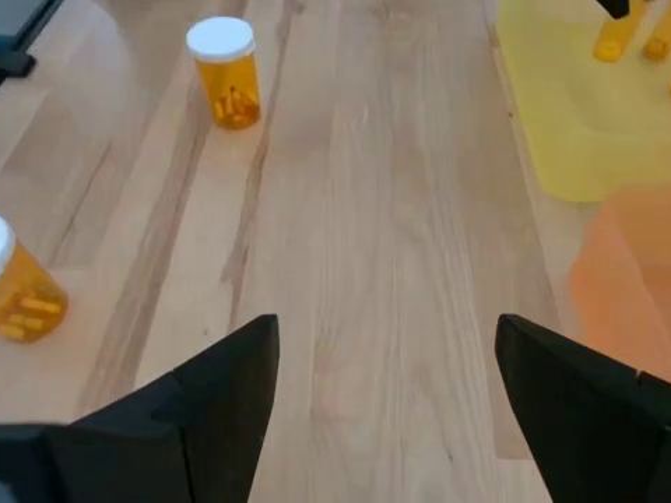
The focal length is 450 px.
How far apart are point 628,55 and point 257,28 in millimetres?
341

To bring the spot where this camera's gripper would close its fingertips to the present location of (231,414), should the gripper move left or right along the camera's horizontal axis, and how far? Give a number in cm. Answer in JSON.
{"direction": "left", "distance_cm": 2.9}

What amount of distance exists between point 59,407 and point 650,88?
0.49 meters

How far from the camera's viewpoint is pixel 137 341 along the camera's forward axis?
252mm

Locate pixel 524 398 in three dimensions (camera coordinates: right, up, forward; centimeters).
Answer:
(3.9, -3.0, 9.1)

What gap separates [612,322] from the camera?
226 mm

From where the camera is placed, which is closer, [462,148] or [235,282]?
[235,282]

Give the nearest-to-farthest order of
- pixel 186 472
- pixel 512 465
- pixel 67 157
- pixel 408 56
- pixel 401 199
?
1. pixel 186 472
2. pixel 512 465
3. pixel 401 199
4. pixel 67 157
5. pixel 408 56

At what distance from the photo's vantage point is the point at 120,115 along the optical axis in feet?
1.17

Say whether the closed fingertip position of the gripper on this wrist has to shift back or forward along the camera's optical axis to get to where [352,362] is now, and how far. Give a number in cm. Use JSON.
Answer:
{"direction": "forward", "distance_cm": 13.7}

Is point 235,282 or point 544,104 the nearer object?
point 235,282

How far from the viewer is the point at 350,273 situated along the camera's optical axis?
27.7 centimetres

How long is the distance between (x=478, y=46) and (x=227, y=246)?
0.30 m

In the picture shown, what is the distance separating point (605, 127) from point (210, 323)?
1.075ft

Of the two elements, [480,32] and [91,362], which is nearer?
[91,362]

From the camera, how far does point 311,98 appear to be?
369mm

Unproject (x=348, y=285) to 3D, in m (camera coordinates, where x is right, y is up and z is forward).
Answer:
(0.008, -0.021, 0.272)

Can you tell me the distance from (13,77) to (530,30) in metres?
0.46

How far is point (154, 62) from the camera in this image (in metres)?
0.40

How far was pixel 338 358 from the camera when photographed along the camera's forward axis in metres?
0.25

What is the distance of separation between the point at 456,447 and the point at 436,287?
0.298ft

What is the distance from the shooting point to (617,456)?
65 mm

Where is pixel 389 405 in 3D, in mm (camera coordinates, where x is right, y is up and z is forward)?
(28, -80, 233)

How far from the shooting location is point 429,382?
240 millimetres

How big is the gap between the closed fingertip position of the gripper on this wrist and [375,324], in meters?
0.15

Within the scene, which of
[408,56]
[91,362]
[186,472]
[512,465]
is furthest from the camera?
[408,56]

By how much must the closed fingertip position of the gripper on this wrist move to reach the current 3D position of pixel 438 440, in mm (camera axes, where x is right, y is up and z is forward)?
(39, -75, 114)
